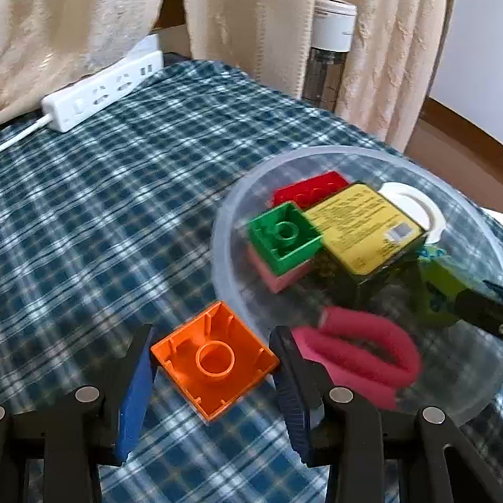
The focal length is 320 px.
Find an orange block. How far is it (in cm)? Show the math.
Position in the image: (214, 359)
Edges: (177, 388), (247, 327)
Size in pixels = √((247 − 177)² + (388 − 327)²) = 93 px
True size ≈ 3.1 cm
Distance = focal length × true size / size in pixels = 320 × 3.1 / 93 = 10.7 cm
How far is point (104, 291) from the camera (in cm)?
20.3
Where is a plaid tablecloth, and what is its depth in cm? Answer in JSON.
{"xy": [85, 186], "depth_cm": 27.1}
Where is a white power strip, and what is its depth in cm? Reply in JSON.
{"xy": [103, 91], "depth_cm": 35.1}
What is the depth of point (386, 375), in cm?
14.7
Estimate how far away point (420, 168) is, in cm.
23.3
